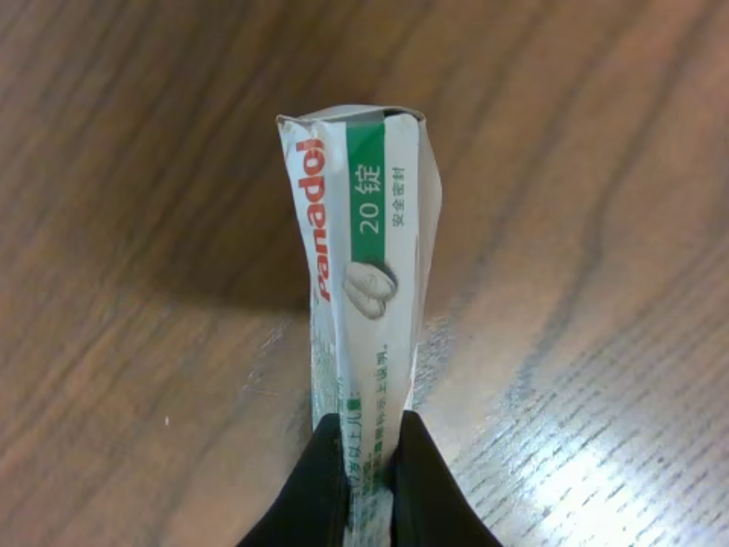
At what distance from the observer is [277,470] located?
0.134m

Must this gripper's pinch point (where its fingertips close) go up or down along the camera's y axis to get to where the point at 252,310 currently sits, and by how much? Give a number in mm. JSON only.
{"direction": "up", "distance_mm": 25}

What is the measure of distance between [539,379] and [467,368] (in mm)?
19

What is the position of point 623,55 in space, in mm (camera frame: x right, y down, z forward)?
(59, -50, 111)

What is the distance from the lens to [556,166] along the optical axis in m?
0.116

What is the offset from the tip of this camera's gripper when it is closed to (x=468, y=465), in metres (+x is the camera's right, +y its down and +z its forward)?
(0.027, 0.017, 0.036)

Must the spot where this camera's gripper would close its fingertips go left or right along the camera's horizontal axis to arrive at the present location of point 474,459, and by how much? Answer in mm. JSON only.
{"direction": "right", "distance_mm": 28}

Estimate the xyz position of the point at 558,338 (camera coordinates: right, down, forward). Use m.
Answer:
(0.049, 0.016, 0.123)

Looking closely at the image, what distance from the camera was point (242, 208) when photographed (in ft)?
0.399

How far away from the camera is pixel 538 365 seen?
0.125 metres

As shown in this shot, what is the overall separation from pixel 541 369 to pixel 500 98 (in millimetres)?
68

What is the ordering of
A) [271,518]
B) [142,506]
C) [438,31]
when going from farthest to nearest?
[142,506] > [438,31] > [271,518]

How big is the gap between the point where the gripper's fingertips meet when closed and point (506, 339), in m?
0.049

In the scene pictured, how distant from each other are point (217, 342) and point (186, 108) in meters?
0.059

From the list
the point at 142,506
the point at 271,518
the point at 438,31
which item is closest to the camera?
the point at 271,518

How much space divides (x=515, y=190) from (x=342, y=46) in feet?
0.173

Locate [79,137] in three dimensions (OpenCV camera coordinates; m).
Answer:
(-0.070, -0.033, 0.121)

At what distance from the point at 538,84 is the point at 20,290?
14.0cm

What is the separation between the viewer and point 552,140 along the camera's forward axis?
115mm

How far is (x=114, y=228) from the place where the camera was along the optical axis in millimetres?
124

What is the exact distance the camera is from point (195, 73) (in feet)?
0.383

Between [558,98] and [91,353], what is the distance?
13.4cm

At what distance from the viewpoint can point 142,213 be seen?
0.405 feet

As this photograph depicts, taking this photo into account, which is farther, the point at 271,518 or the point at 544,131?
the point at 544,131

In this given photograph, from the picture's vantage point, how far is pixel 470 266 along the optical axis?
0.121 metres

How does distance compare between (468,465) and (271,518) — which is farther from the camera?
(468,465)
